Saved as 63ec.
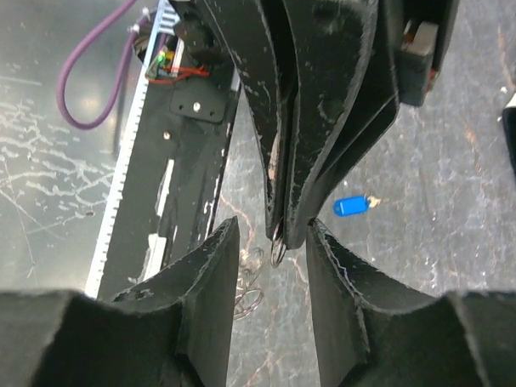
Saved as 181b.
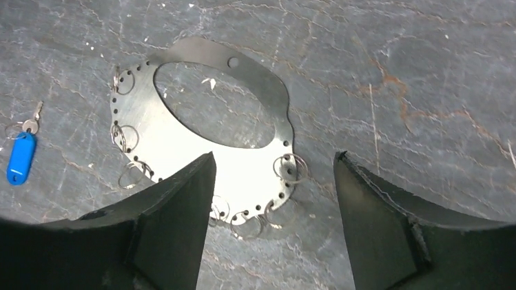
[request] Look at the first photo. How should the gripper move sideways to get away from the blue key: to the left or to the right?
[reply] Left.
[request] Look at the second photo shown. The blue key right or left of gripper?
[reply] Left.
